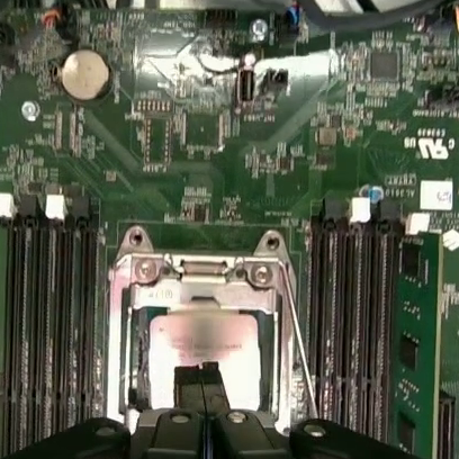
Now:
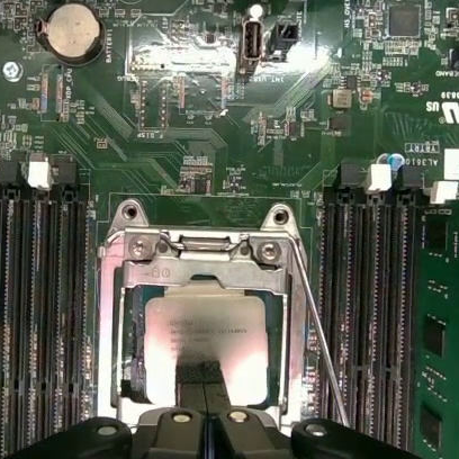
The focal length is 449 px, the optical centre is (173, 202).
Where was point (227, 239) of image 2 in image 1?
[224, 263]
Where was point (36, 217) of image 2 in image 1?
[52, 243]
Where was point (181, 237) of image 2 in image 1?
[182, 262]
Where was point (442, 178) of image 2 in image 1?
[418, 208]
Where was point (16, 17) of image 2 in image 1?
[33, 61]
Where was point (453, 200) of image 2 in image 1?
[425, 232]
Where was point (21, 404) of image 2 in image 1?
[38, 411]
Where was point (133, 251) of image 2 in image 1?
[139, 274]
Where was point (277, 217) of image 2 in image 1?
[269, 243]
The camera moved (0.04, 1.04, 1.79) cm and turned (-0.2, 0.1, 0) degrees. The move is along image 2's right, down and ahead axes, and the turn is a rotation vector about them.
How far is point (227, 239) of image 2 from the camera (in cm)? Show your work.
Match in image 1: (224, 263)
Lens distortion: small
With the camera's turn undone = (224, 263) rotated by (0.2, -0.1, 0) degrees = (223, 261)
Parallax in y = 261 - 239 = 22 px
Pixels from centre = 261 - 202 = 59 px
Depth = (focal length × move down - pixels from centre × move ahead) / parallax = (449 × 1.04 - 59 × 1.79) / 22 = (466.96 - 105.61) / 22 = 361.35 / 22 = 16.4 cm
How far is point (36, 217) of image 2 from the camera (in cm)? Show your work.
Match in image 1: (52, 243)
Lens distortion: small
With the camera's turn undone = (52, 243) rotated by (0.2, -0.1, 0) degrees = (51, 241)
Parallax in y = 241 - 217 = 24 px
Pixels from centre = 241 - 202 = 39 px
Depth = (focal length × move down - pixels from centre × move ahead) / parallax = (449 × 1.04 - 39 × 1.79) / 24 = (466.96 - 69.81) / 24 = 397.15 / 24 = 16.5 cm
